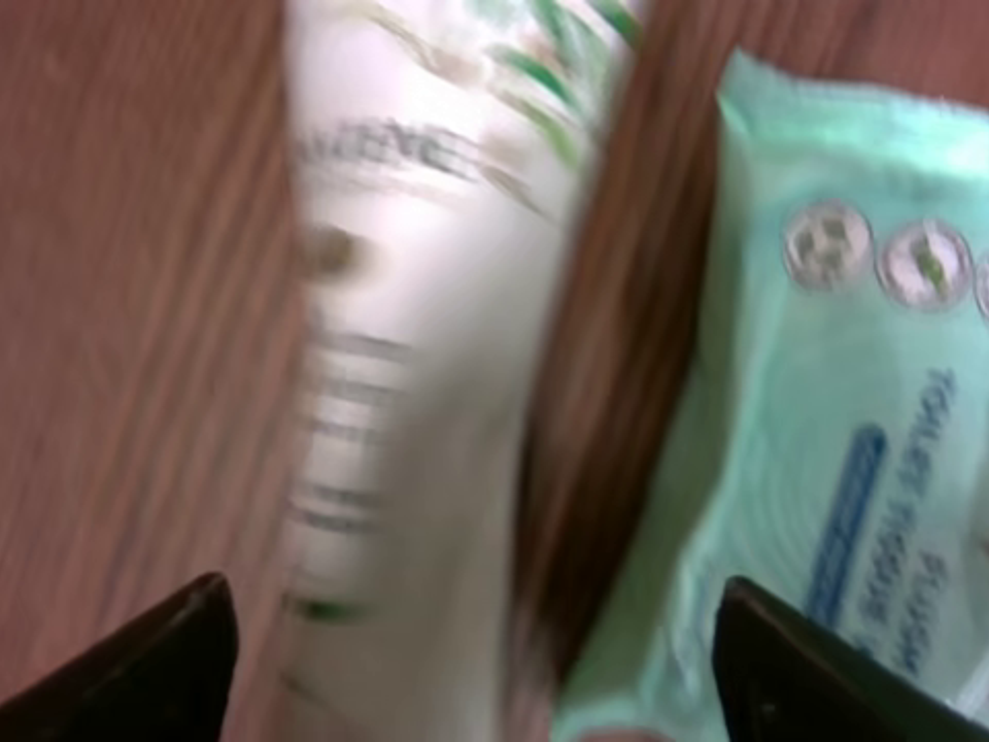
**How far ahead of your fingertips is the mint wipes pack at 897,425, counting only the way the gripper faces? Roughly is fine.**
0.02 meters.

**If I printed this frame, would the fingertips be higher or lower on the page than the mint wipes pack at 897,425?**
Lower.

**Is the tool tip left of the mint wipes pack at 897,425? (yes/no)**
Yes.

